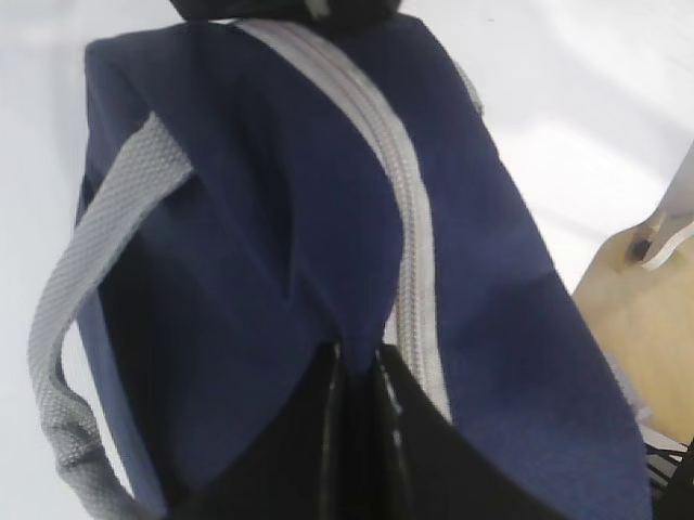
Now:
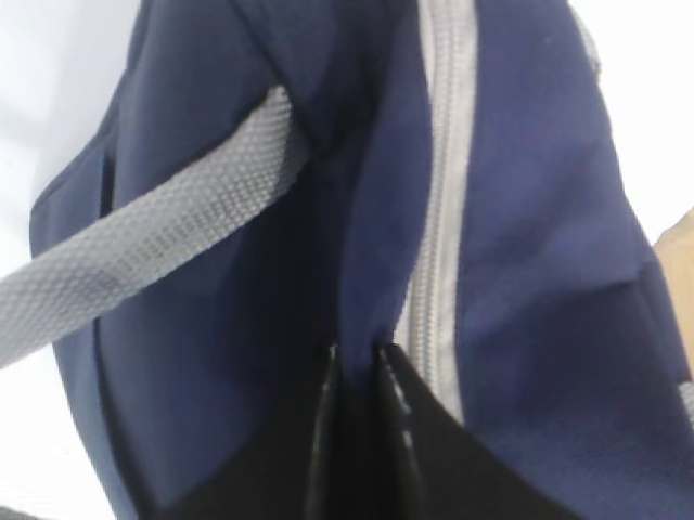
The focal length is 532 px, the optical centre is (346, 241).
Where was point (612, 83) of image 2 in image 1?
[526, 132]
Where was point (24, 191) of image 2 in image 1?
[46, 251]
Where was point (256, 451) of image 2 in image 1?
on the gripper
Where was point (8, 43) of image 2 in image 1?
[32, 139]
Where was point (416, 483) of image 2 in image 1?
on the gripper
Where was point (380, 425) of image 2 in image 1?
on the gripper
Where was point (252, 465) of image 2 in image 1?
on the gripper
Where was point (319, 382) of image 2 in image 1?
on the gripper
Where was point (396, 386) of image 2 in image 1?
on the gripper
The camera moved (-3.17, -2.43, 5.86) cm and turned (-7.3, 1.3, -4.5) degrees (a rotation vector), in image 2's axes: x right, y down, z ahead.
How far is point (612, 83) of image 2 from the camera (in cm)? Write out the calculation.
In image 1: (526, 132)
Lens distortion: small
Corrected for the turn = (526, 132) rotated by (7.3, -1.3, 4.5) degrees = (529, 75)
Disparity in x = 529 - 612 = -83 px
Pixels from centre = 529 - 346 = 183 px
Depth = (focal length · move right - pixels from centre · move ahead) / disparity = (532 · (-3.17) - 183 · 5.86) / (-83) = (-1686.44 - 1072.38) / (-83) = -2758.82 / (-83) = 33.2 cm
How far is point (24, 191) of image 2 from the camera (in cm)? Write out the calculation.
In image 1: (46, 251)
Lens distortion: small
Corrected for the turn = (46, 251) rotated by (7.3, -1.3, 4.5) degrees = (30, 158)
Disparity in y = 158 - 191 = -33 px
Pixels from centre = 158 - 241 = -83 px
Depth = (focal length · move down - pixels from centre · move ahead) / disparity = (532 · (-2.43) - (-83) · 5.86) / (-33) = (-1292.76 - (-486.38)) / (-33) = -806.38 / (-33) = 24.4 cm
